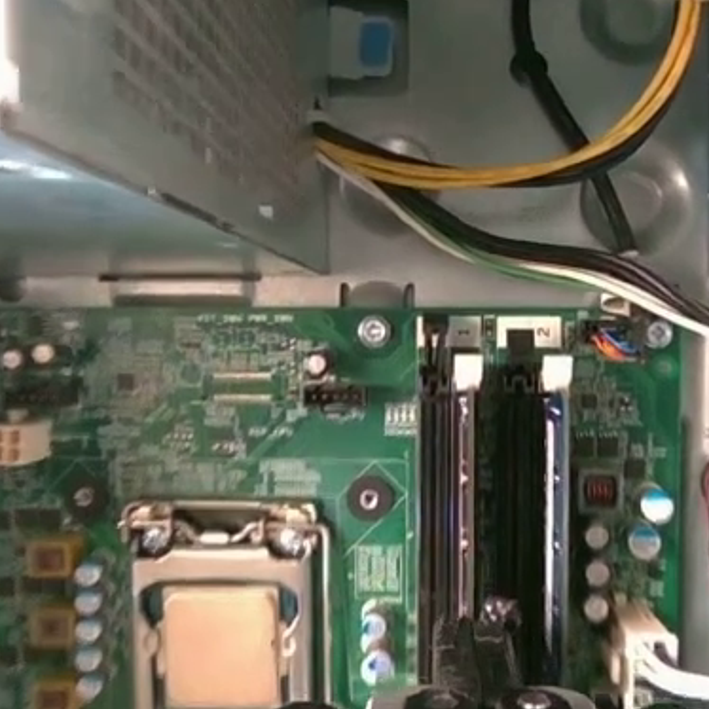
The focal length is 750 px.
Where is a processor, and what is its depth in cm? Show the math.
Location: (222, 639)
Edge pixels: (158, 650), (281, 650)
Apparent span = 281 - 158 = 123 px
True span: about 3.2 cm
Depth = focal length * true span / apparent span = 750 * 3.2 / 123 = 19.5 cm
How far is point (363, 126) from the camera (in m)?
0.20
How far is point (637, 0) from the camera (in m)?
0.20
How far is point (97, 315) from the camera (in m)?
0.20
